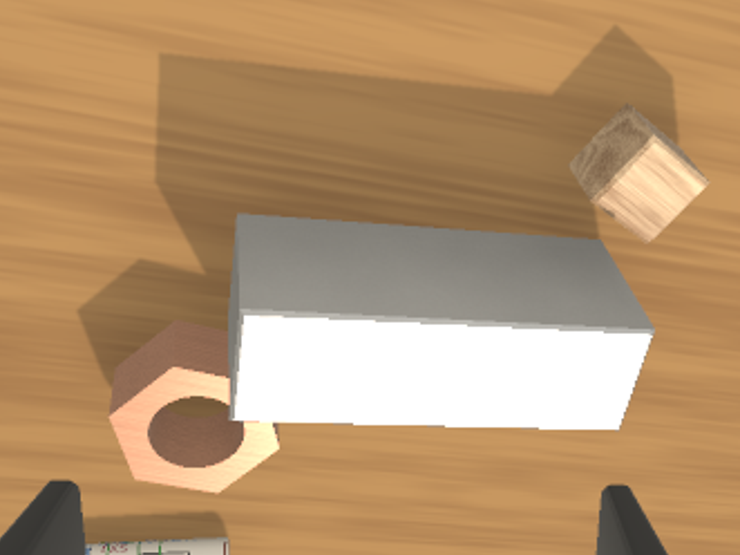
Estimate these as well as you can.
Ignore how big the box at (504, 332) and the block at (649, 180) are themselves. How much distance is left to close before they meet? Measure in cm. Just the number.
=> 1
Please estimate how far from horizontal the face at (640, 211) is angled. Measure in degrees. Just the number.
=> 0
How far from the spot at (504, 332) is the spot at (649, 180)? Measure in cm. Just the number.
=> 4
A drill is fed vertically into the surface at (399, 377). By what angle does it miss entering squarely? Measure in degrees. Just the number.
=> 0
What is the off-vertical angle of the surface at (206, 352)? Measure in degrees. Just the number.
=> 0
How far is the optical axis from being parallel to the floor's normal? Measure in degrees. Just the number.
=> 33
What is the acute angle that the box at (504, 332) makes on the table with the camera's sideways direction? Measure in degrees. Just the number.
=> 8
